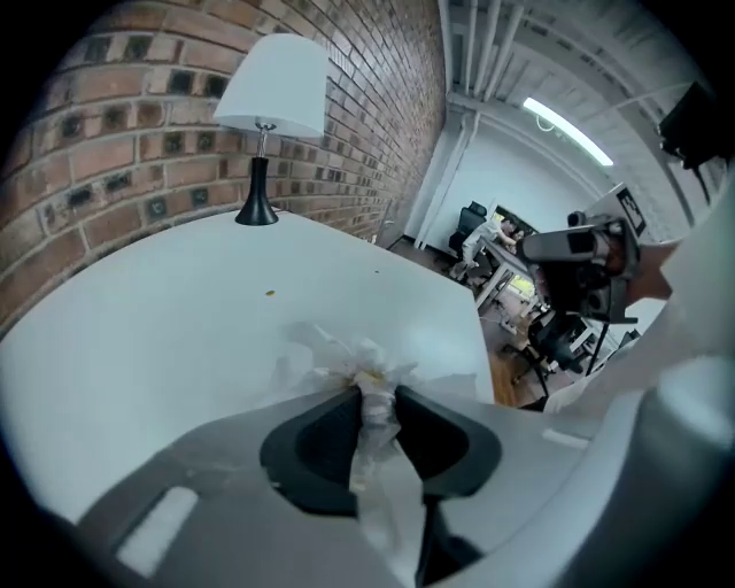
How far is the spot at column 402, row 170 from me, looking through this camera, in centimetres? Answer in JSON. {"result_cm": 141.3}
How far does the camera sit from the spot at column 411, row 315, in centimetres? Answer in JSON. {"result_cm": 22.5}
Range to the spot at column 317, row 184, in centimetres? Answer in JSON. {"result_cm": 59.2}
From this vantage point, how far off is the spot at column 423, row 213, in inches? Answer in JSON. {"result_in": 112.6}
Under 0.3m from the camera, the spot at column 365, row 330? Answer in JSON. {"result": true}
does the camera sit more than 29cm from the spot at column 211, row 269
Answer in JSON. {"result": false}
